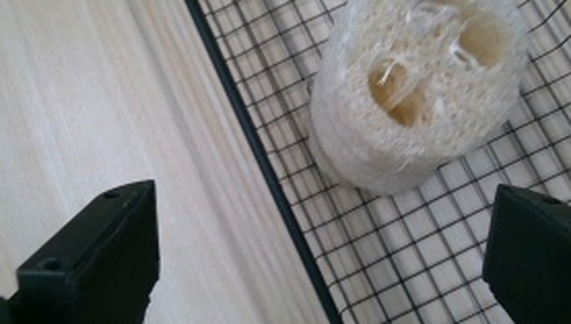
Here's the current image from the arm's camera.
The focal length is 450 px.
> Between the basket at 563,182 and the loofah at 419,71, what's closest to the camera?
the loofah
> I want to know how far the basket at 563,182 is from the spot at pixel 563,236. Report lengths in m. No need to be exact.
0.16 m
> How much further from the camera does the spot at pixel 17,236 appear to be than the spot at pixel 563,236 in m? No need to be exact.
0.14 m
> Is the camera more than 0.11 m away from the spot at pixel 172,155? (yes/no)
yes
